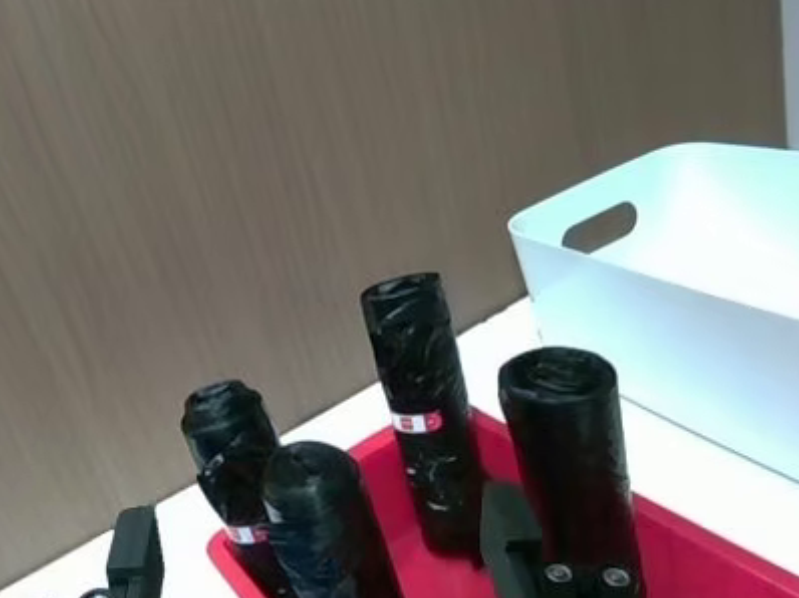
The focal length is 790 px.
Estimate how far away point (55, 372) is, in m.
0.544
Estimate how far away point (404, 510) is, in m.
0.480
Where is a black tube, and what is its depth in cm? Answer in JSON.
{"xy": [328, 542], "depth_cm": 29.4}
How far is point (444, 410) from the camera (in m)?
0.430
